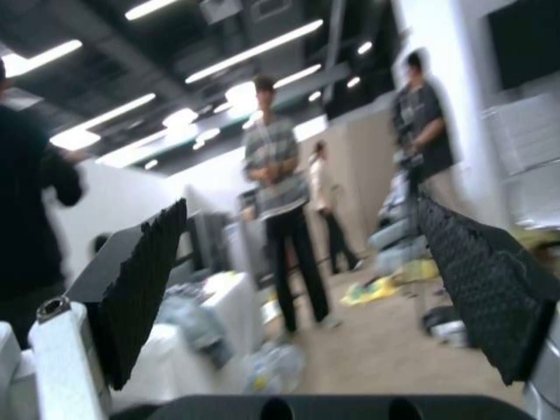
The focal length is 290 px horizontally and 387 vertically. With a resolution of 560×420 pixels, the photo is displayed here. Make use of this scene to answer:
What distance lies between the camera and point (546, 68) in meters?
2.551

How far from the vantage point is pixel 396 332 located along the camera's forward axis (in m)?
2.039

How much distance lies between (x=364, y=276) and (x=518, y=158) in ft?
8.189

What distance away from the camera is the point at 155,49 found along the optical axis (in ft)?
16.973

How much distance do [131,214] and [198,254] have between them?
3.894 ft

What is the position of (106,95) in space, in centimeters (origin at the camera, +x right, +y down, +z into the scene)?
(-356.2, -177.5, 578.9)

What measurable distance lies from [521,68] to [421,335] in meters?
2.159

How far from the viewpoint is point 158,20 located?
15.282 ft

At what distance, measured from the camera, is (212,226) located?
5474 millimetres

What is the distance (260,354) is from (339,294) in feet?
5.559

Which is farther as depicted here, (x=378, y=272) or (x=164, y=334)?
(x=378, y=272)

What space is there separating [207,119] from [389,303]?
6030 mm

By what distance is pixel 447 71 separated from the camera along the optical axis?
3260 millimetres

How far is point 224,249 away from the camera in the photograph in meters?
5.411

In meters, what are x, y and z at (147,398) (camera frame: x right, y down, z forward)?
(-0.607, 0.640, 1.288)

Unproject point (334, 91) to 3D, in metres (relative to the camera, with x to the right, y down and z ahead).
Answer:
(1.388, -2.311, 7.319)

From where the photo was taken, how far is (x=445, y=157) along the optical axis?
8.261 feet

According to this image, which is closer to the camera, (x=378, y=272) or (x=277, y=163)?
(x=277, y=163)

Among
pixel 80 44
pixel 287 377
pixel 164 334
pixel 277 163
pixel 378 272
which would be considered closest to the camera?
pixel 164 334

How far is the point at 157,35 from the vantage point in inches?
194.31

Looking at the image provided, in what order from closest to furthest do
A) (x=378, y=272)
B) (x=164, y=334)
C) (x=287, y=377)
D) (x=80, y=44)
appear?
(x=164, y=334), (x=287, y=377), (x=378, y=272), (x=80, y=44)

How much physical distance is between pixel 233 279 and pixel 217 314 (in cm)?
60.4

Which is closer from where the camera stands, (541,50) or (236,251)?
(541,50)
